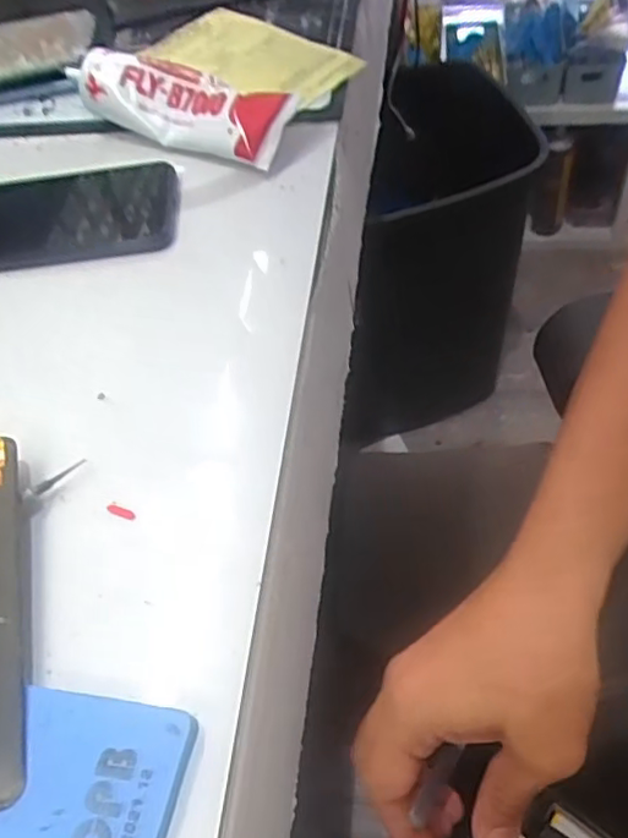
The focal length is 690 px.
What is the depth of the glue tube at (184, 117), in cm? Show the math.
Endpoints: (69, 76), (282, 133)
Real size ≈ 14.2 cm
Size in pixels = sqrt((282 - 69)^2 + (133 - 76)^2) = 220 px
Depth = focal length * real size / size in pixels = 690 * 14.2 / 220 = 44.5 cm
